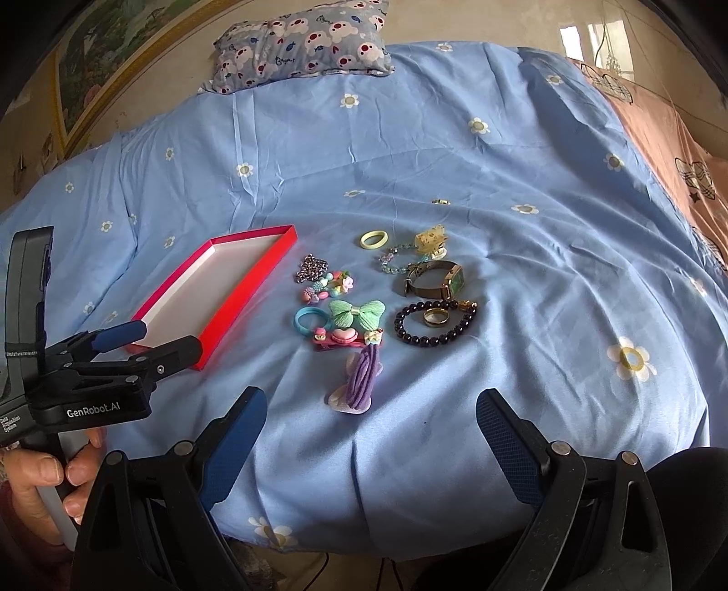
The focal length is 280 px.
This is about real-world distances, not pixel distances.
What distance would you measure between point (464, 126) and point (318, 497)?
690 millimetres

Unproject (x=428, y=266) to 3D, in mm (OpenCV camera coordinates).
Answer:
(64, -50, 302)

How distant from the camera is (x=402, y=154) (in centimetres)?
55.2

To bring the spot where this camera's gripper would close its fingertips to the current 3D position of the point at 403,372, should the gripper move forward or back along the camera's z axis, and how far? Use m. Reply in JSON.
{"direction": "forward", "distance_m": 0.069}

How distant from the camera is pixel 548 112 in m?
0.436

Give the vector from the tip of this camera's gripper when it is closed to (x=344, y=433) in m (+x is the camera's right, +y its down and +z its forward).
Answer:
(-0.018, 0.042, 0.039)

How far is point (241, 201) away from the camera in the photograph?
24.90 inches

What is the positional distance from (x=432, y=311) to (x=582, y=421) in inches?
6.20

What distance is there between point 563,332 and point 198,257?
57.9 centimetres

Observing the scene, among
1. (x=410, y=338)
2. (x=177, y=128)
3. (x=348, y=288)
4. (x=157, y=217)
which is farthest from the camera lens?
(x=157, y=217)

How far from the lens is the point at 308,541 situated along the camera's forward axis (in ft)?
0.446

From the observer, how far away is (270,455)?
0.167m

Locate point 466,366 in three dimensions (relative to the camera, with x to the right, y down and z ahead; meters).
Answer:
(0.068, 0.038, 0.187)

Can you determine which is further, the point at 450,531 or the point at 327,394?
the point at 327,394

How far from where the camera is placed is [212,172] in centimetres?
61.4

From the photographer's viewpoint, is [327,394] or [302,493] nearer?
[302,493]

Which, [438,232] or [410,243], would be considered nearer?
[438,232]

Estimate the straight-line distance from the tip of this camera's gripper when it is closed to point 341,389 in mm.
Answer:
67

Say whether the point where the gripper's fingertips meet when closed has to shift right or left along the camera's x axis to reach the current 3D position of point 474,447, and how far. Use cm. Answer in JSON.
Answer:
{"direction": "right", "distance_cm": 6.3}

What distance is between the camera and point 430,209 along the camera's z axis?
397 millimetres

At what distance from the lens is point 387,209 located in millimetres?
436

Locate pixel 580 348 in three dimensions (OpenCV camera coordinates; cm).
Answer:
(16.5, 2.8, 17.3)

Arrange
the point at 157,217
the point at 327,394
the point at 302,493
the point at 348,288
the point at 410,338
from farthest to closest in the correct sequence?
the point at 157,217 > the point at 348,288 > the point at 410,338 > the point at 327,394 > the point at 302,493

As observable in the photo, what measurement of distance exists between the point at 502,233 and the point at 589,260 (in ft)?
0.388

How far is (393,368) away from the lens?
20.4 cm

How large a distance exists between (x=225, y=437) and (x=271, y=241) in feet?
1.448

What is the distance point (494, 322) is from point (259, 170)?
0.672 meters
